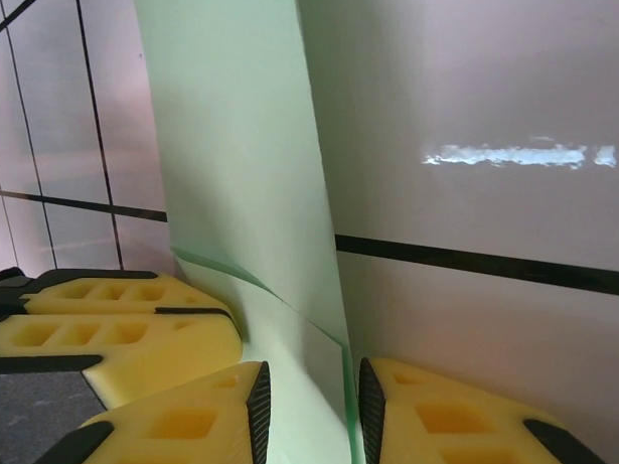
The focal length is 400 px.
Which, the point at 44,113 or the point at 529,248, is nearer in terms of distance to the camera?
the point at 529,248

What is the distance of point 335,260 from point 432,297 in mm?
25

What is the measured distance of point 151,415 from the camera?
2.65 inches

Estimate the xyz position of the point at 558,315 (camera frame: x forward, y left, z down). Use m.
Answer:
(0.069, -0.043, 0.015)

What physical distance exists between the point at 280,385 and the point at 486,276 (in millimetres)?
74

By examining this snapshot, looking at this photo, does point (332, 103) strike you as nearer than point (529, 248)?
No

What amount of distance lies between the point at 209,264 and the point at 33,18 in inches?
6.56

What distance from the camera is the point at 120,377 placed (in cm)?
9.4

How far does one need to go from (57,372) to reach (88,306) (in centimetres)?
3.3

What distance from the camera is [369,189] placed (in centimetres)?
8.9

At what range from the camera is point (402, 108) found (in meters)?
0.080

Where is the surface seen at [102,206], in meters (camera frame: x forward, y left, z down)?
(0.187, 0.098, -0.012)

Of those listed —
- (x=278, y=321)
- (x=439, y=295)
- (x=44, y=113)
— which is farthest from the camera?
(x=44, y=113)

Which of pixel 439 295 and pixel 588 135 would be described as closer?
pixel 588 135

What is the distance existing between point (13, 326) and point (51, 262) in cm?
17.5

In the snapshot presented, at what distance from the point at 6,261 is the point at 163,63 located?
320 millimetres

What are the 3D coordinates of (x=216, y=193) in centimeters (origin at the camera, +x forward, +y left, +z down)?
(12.5, 2.9, -1.2)

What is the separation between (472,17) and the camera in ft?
0.224

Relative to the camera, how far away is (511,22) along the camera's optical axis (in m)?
0.065

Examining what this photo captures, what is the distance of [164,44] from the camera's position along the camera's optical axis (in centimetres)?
12.8

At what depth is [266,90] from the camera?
0.337 ft

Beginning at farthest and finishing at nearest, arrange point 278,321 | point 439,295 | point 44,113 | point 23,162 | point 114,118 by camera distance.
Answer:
point 23,162 → point 44,113 → point 114,118 → point 278,321 → point 439,295

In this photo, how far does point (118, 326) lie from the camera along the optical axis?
110 millimetres
